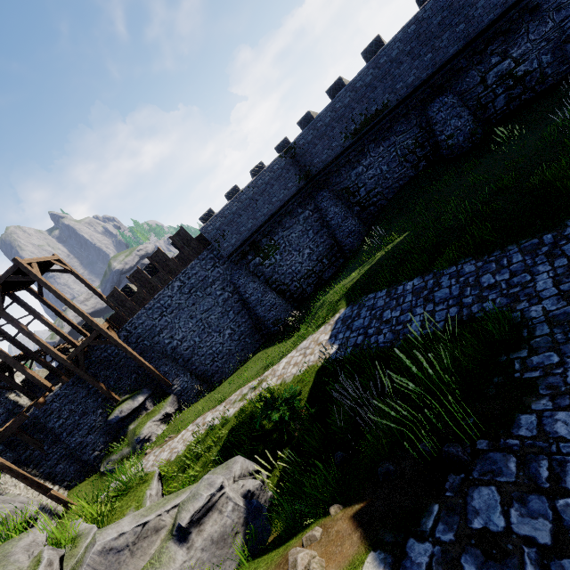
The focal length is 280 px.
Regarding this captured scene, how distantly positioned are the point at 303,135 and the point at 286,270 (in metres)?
9.10

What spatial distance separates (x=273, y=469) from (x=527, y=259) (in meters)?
7.92

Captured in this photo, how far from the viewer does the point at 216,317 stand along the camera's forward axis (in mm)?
20812

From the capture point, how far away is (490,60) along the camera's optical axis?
45.1ft

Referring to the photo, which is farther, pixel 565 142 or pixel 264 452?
pixel 565 142

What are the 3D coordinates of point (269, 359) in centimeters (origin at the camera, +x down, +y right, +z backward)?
(387, -81, -1484)

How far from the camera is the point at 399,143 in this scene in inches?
678

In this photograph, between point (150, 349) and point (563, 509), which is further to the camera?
point (150, 349)

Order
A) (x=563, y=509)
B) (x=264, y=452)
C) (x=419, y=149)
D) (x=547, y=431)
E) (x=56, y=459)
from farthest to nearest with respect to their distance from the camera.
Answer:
(x=56, y=459) → (x=419, y=149) → (x=264, y=452) → (x=547, y=431) → (x=563, y=509)

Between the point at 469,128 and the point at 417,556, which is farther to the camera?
the point at 469,128

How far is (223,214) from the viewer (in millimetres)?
19297

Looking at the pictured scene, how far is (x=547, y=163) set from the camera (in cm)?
889

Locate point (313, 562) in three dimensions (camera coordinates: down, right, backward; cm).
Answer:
(276, 28, -283)

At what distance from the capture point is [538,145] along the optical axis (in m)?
10.2

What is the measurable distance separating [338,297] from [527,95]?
13.8m

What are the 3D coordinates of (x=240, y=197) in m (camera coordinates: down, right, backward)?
(-5.95, -2.99, -19.34)

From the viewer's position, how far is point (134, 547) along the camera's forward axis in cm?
424

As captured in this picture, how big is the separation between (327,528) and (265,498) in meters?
2.54

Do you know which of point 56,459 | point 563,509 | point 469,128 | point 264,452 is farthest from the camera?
point 56,459

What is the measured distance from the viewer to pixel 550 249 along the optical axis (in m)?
6.34

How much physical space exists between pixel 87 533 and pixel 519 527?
20.6 feet

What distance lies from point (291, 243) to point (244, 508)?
1782 cm

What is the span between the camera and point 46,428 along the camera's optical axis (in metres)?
18.6
